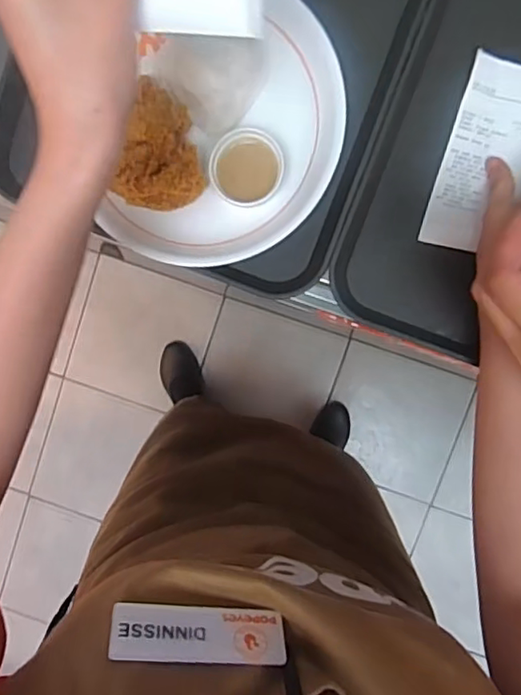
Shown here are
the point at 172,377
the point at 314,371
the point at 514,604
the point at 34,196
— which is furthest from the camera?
the point at 314,371

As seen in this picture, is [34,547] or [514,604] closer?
[514,604]

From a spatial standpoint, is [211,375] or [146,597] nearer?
[146,597]

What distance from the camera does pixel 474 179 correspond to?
0.489 m

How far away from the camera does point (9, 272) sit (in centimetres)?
30.2

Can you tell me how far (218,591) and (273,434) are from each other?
1.959ft

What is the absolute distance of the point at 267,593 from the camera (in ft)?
0.824

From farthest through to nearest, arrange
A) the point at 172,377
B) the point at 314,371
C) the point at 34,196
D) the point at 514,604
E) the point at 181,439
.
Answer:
the point at 314,371 > the point at 172,377 > the point at 181,439 > the point at 514,604 > the point at 34,196

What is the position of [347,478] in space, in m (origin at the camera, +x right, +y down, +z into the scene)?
(0.121, 0.183, 0.805)

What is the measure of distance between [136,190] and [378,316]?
0.219 meters

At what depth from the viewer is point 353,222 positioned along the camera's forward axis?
19.27 inches

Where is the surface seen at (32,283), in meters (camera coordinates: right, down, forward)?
(-0.116, -0.032, 0.304)

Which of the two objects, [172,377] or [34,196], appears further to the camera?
[172,377]

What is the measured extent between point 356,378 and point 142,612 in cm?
114.8

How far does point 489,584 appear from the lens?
389 millimetres

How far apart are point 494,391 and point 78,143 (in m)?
0.318

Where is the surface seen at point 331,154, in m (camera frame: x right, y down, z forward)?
(0.055, -0.147, 0.471)

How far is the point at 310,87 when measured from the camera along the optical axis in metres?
0.476

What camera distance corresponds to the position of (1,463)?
0.344 metres

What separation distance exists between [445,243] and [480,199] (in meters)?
0.043

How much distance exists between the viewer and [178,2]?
0.931 ft

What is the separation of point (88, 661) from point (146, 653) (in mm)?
24

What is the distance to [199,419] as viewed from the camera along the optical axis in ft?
2.784
